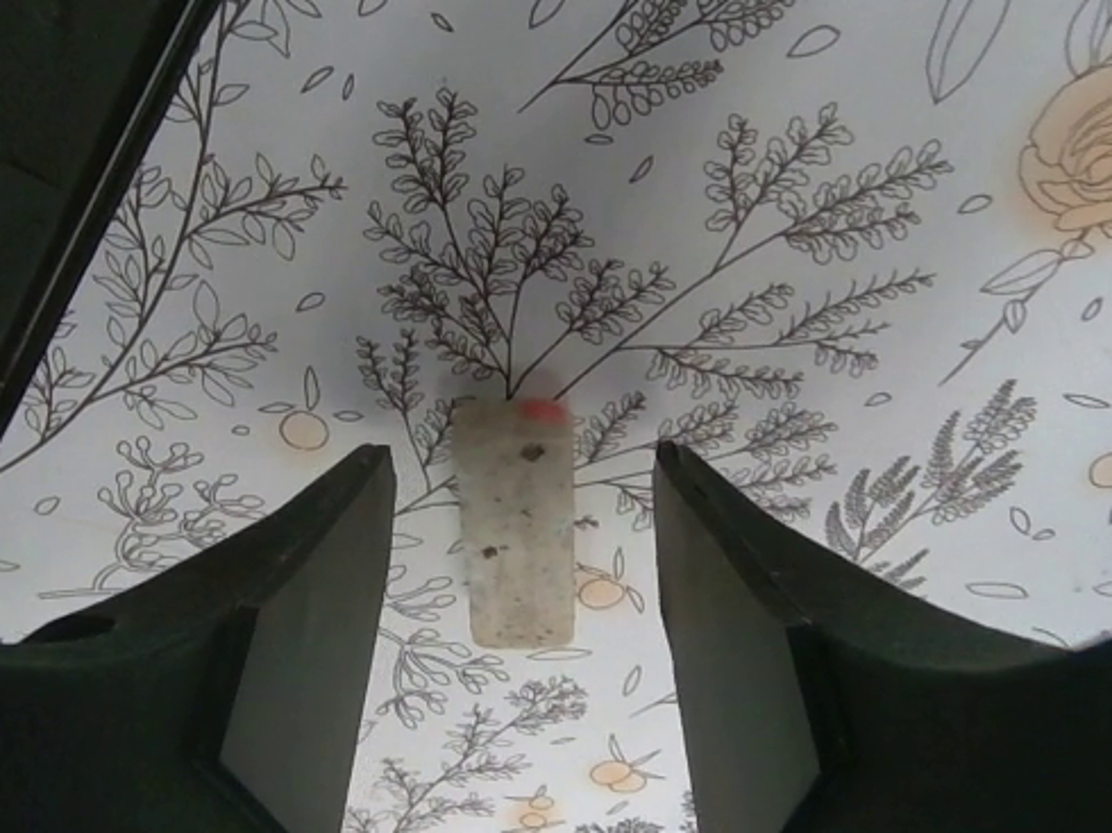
The beige eraser at x=514, y=520 width? Roughly is fine. 0.02 metres
